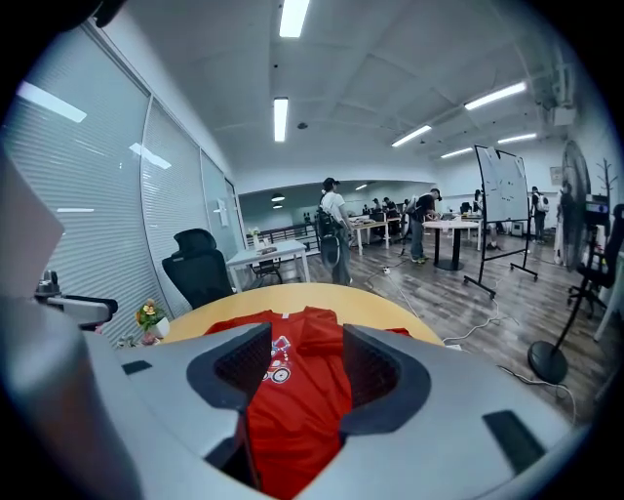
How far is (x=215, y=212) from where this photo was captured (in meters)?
2.01

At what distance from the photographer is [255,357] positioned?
73 millimetres

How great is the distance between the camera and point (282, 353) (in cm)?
31.5

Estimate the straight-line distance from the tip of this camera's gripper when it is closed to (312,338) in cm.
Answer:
25.6

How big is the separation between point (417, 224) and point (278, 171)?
139.15 inches

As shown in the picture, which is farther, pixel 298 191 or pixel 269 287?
pixel 298 191

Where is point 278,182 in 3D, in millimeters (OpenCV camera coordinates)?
(-814, -1920, 3711)

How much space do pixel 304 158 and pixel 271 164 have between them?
3.012 feet

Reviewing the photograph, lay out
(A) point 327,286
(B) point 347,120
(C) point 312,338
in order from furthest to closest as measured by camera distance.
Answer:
(B) point 347,120
(A) point 327,286
(C) point 312,338

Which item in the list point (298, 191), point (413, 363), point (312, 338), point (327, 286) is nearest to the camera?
point (413, 363)

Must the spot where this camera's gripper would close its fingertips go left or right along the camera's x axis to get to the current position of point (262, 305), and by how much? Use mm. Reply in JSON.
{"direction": "left", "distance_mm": 187}

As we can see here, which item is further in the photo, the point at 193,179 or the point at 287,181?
the point at 287,181

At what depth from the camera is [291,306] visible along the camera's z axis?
0.55 metres

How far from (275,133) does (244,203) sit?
2548mm

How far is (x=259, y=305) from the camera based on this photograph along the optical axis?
0.60m

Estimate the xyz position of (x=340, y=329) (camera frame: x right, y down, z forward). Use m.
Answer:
(0.081, 0.192, 0.341)

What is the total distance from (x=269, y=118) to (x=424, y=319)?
13.590 ft

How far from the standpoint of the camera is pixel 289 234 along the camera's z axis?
4.47m

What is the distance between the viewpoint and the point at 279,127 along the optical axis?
2108 millimetres

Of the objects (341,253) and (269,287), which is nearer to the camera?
(269,287)

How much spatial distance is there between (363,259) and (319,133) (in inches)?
141.50

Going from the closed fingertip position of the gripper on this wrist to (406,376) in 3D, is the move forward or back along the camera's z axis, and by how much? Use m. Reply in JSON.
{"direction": "back", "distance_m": 0.067}

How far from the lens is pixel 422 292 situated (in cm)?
155.7

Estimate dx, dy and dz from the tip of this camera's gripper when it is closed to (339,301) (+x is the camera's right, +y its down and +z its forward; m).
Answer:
(0.123, 0.126, 0.419)

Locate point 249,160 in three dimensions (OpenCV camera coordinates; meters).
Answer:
(-1.551, -2.418, 3.327)

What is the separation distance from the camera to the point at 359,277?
239.4 cm

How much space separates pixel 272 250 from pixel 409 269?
2.31m
